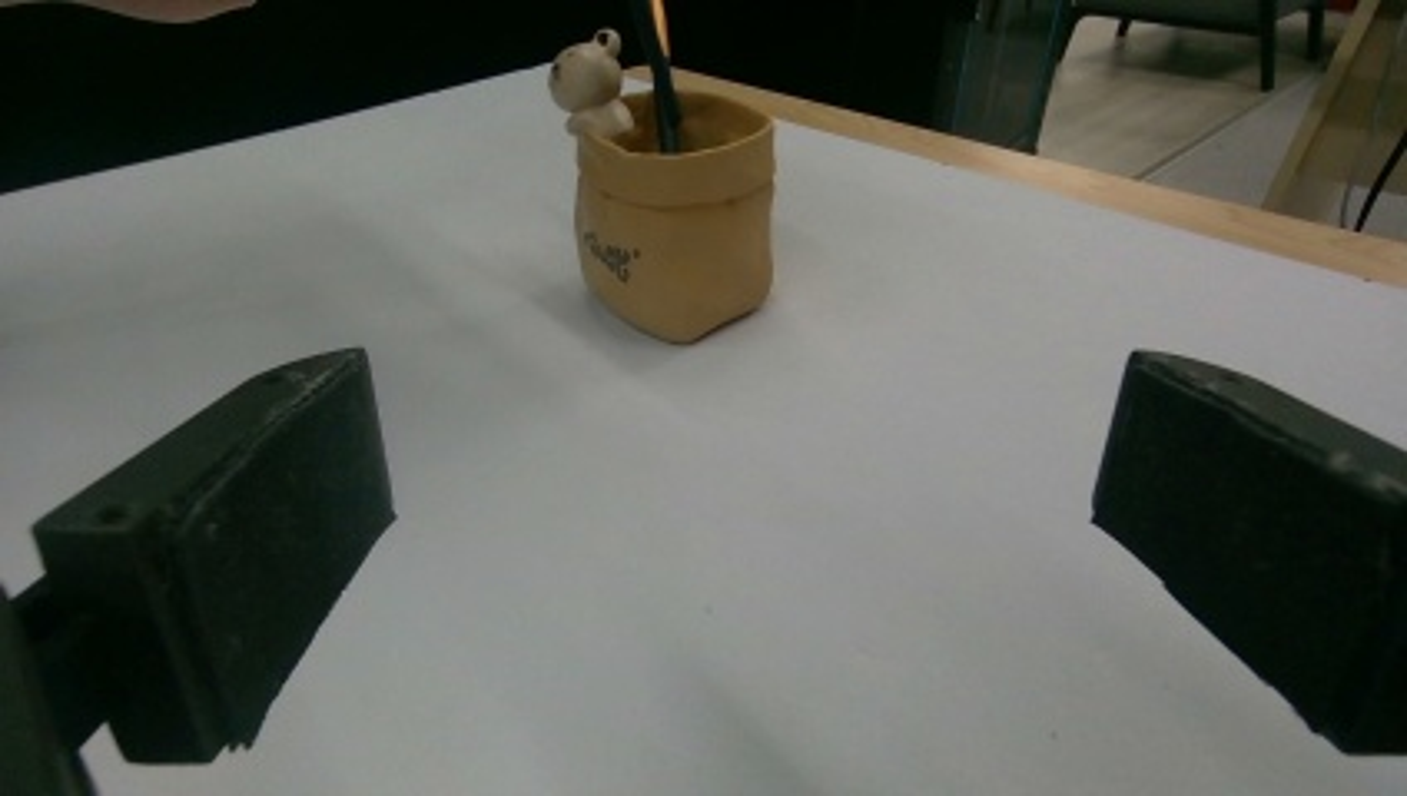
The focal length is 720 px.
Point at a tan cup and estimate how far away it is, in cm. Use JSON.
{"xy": [671, 207], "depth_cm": 24.9}
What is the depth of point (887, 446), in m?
0.235
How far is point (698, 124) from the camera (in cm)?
29.7
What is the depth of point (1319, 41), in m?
3.045
